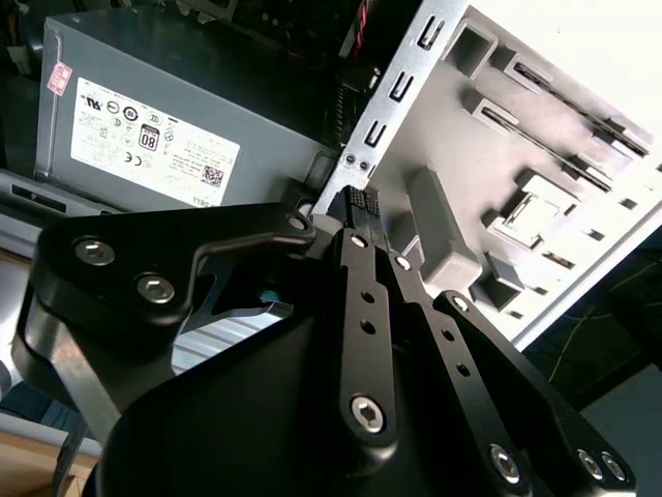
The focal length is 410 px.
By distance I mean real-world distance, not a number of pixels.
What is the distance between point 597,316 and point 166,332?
1.775 meters

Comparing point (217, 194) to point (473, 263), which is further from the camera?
point (473, 263)

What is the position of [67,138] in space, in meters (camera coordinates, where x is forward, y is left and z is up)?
(0.200, 0.129, 0.053)

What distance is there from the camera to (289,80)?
0.263 metres

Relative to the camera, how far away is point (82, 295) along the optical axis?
0.066 meters

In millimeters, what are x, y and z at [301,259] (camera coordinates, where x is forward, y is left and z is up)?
(113, 8, -4)

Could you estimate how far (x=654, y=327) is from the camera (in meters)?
1.526

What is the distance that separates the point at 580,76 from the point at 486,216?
0.136m

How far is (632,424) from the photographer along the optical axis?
1.567 metres

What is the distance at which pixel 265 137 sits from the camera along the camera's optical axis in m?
0.197

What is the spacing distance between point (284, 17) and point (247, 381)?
28.7 cm

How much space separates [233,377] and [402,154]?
1.045 feet

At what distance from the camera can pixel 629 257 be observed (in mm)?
1359

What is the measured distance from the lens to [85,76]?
0.184m

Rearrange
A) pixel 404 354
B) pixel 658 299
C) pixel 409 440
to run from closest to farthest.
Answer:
1. pixel 409 440
2. pixel 404 354
3. pixel 658 299

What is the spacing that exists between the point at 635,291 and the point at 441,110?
1.510 metres

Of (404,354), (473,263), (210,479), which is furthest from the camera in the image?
(473,263)

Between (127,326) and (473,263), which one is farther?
(473,263)

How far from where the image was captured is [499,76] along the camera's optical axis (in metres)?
0.319

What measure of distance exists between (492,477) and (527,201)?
0.347m

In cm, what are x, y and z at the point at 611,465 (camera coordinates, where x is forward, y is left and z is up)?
(8.3, -5.8, -4.5)

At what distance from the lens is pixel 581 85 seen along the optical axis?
0.324 m

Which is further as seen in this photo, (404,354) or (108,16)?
(108,16)
